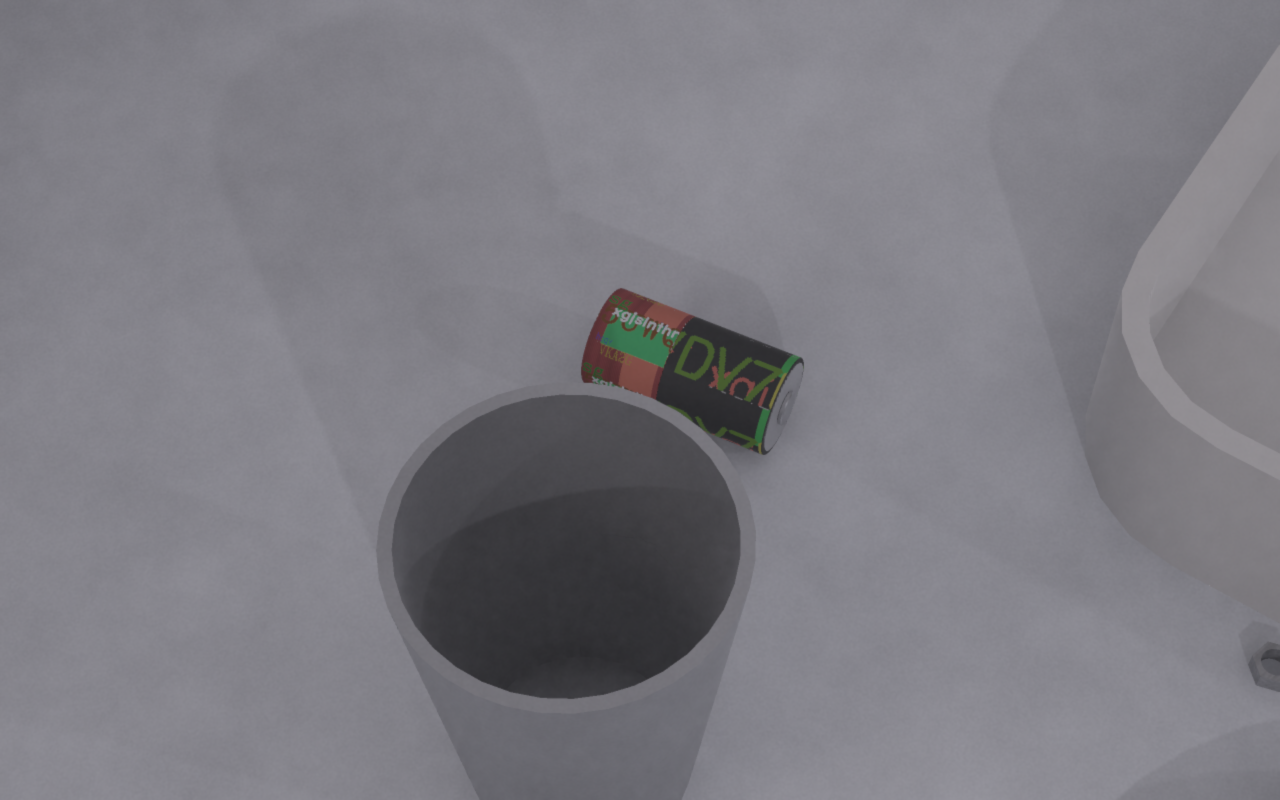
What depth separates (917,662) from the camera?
53.4 centimetres

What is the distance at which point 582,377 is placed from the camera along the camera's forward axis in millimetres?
565

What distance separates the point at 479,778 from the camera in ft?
1.579

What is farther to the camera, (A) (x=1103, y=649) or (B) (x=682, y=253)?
(B) (x=682, y=253)

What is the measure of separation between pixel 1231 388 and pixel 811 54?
0.506 ft

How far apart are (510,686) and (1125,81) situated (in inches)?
9.90

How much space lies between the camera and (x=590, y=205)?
0.610 m

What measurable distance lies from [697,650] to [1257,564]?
16.8 cm

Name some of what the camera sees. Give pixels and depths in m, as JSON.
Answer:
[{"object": "cup", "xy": [569, 588], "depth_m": 0.510}]

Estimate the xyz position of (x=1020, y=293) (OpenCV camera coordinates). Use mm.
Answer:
(100, -28, 593)

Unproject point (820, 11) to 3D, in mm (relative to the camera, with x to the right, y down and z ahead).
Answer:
(52, -112, 648)

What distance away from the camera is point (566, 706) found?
1.376ft

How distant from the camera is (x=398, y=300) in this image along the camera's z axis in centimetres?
59.3

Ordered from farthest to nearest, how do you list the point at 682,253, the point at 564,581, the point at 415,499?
the point at 682,253
the point at 564,581
the point at 415,499

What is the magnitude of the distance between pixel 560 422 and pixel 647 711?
67mm

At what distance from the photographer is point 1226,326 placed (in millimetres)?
583

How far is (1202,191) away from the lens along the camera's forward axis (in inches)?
21.36

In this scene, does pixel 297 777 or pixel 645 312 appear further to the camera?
pixel 645 312
